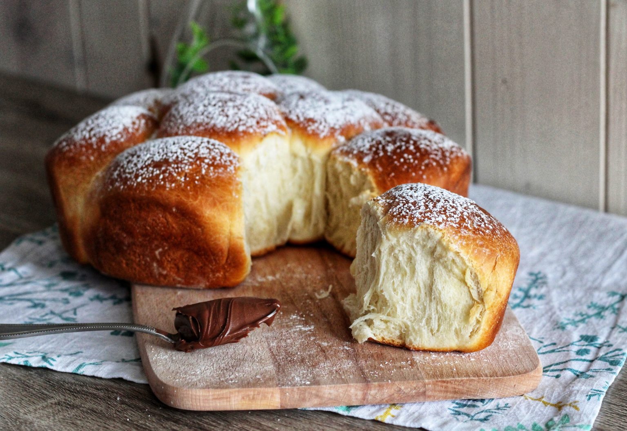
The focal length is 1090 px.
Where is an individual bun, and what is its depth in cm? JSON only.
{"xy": [431, 271], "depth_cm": 57.9}
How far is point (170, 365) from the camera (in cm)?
56.6
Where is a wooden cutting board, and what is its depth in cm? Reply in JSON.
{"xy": [317, 349], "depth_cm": 58.4}
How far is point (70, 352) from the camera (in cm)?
60.0
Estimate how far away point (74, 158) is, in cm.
69.3
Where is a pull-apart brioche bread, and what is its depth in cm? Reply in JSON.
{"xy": [263, 172], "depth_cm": 70.4}
